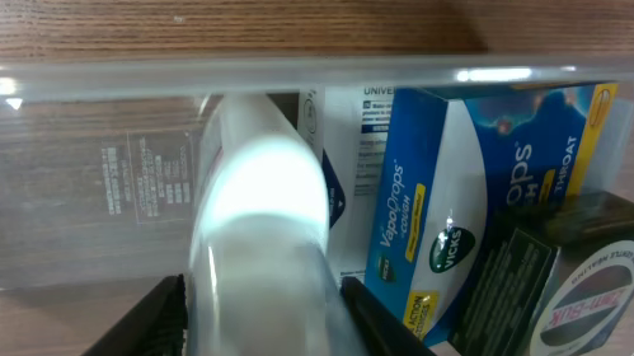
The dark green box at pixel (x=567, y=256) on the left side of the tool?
No

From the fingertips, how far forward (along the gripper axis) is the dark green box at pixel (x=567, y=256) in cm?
3 centimetres in the pointing direction.

